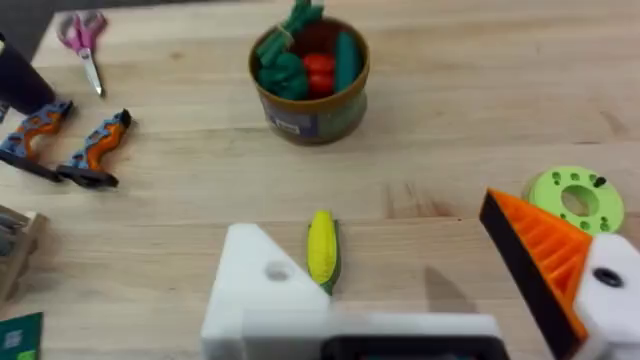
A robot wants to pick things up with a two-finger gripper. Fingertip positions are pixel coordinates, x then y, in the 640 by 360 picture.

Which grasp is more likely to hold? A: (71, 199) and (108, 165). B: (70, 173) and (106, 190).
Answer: A

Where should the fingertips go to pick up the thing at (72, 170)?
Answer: [[86, 203], [106, 163]]

